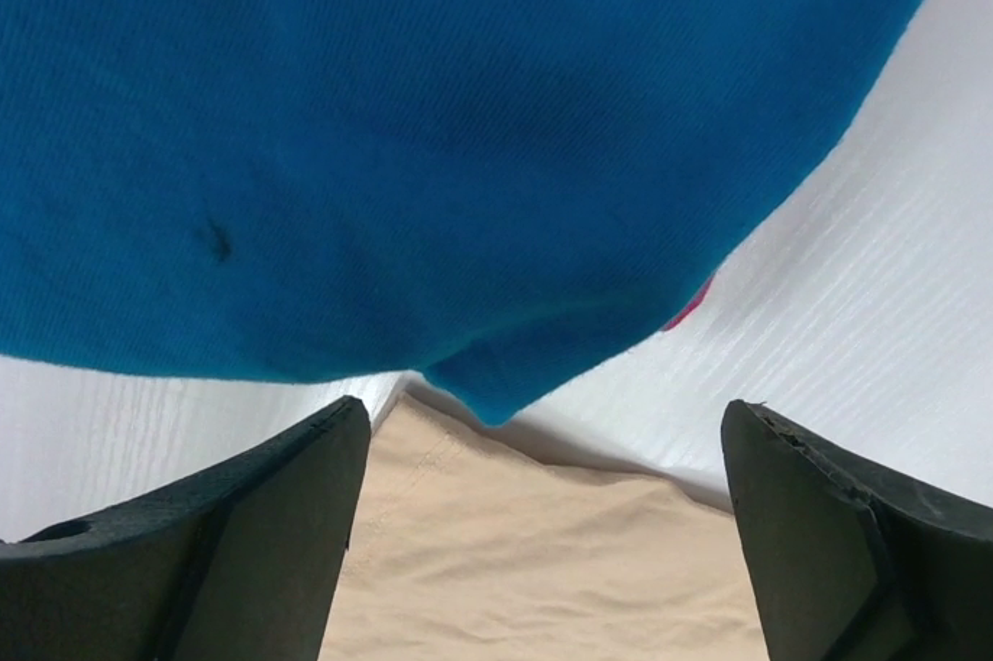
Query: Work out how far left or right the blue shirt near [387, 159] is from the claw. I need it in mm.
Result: Left: 20 millimetres.
